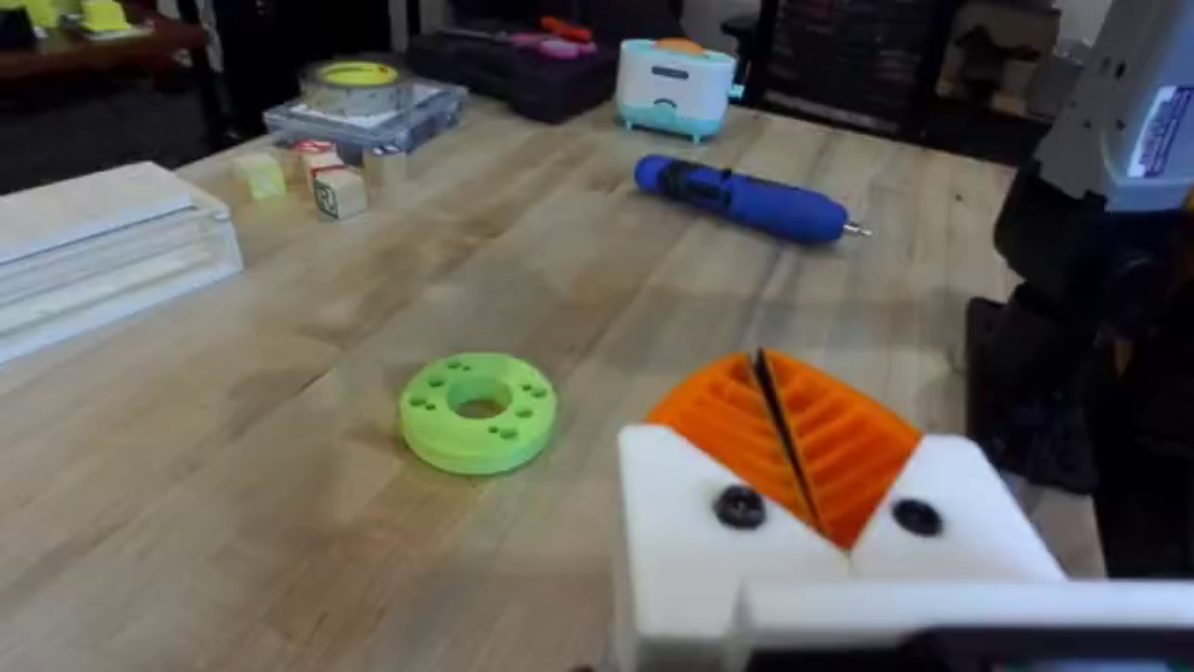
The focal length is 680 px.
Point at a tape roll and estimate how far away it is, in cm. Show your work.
Location: (349, 86)
Edges: (303, 87), (402, 87)
Size in pixels = 402 - 303 = 99 px
Physical size ~ 9.6 cm
Distance = focal length * physical size / size in pixels = 680 * 9.6 / 99 = 65.9 cm
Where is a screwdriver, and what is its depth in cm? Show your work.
Location: (793, 213)
Edges: (634, 174), (869, 232)
Size in pixels = sqrt((869 - 634)**2 + (232 - 174)**2) = 242 px
Physical size ~ 23.2 cm
Distance = focal length * physical size / size in pixels = 680 * 23.2 / 242 = 65.2 cm
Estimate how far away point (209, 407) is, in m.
0.391
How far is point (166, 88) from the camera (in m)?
3.144
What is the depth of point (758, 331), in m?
0.506
